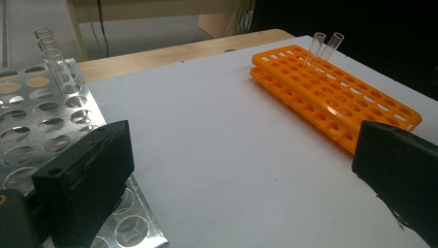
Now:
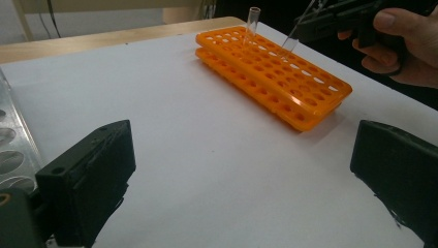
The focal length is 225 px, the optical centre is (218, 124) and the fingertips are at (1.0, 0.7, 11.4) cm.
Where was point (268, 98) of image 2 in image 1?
[327, 124]
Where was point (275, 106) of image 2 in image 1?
[336, 134]
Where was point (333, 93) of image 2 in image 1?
[401, 123]
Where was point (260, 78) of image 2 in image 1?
[319, 102]
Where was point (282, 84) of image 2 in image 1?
[344, 110]
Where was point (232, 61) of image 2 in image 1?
[290, 84]
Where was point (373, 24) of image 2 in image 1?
out of view
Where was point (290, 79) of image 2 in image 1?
[352, 105]
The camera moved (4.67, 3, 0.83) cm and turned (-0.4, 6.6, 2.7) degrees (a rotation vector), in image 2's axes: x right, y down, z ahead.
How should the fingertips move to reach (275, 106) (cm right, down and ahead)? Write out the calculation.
In image 1: (336, 134)
Lens distortion: small
With the camera's turn undone = (336, 134) rotated by (0.4, -6.6, -2.7) degrees = (305, 127)
Disparity in x = 305 - 275 = 30 px
Pixels from centre = 305 - 218 = 87 px
Depth = (focal length * move right - pixels from centre * move ahead) / disparity = (225 * 4.67 - 87 * 0.83) / 30 = (1050.75 - 72.21) / 30 = 978.54 / 30 = 32.6 cm
Right of the camera = (x - centre x) * depth / focal length = (275 - 218) * 32.6 / 225 = 8.3 cm
Down from the camera = (y - centre y) * depth / focal length = (106 - 124) * 32.6 / 225 = -2.6 cm
From the fingertips = (right, down, depth) - fingertips = (8.3, -2.6, 32.6) - (1.0, 0.7, 11.4) = (7.3, -3.3, 21.2) cm
If I closed now, would that point be between the fingertips? no
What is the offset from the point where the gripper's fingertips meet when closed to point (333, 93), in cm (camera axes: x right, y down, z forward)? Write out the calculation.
In image 1: (401, 123)
Lens distortion: small, but the parallax is too slight for a reliable depth
Depth by eye ~ 31.6 cm
Right of the camera = (x - centre x) * depth / focal length = (333 - 218) * 31.6 / 225 = 16.2 cm
Down from the camera = (y - centre y) * depth / focal length = (93 - 124) * 31.6 / 225 = -4.4 cm
From the fingertips = (right, down, depth) - fingertips = (16.2, -4.4, 31.6) - (1.0, 0.7, 11.4) = (15.2, -5.1, 20.2) cm
If I closed now, would that point be between the fingertips? no
